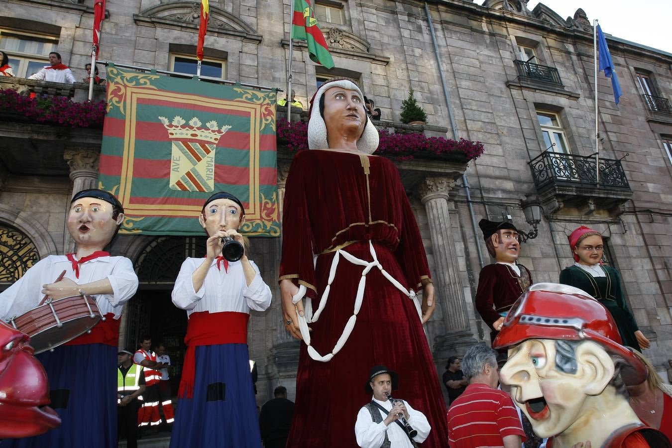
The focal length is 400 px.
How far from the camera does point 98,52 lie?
902cm

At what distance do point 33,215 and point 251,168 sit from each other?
437 cm

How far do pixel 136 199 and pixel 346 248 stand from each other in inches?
212

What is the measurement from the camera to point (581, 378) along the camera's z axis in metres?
1.30

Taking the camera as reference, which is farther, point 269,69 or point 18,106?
point 269,69

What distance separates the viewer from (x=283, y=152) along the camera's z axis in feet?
27.0

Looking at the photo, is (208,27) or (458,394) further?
(208,27)

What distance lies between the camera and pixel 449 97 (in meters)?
12.2

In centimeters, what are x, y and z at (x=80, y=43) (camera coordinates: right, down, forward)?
(-577, -409, 905)

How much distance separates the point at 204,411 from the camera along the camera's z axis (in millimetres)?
2641

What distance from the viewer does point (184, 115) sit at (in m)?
7.40

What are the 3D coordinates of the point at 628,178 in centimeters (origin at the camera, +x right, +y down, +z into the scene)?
(980, -151, 1341)

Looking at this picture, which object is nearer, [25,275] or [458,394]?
[25,275]

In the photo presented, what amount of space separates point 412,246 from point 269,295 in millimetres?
1149

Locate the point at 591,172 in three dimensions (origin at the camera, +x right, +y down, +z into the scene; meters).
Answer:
(7.96, -1.59, 12.49)

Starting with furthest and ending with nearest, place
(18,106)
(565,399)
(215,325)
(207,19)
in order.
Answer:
1. (207,19)
2. (18,106)
3. (215,325)
4. (565,399)

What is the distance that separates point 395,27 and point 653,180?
10.3m

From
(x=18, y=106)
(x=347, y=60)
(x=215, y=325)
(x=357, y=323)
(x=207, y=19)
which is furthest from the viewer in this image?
(x=347, y=60)

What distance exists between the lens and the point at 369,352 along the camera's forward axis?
2.27 meters

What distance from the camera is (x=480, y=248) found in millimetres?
10352

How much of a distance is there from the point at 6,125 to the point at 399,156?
724 cm

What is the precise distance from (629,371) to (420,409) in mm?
1188

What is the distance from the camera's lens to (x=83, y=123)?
22.3 ft
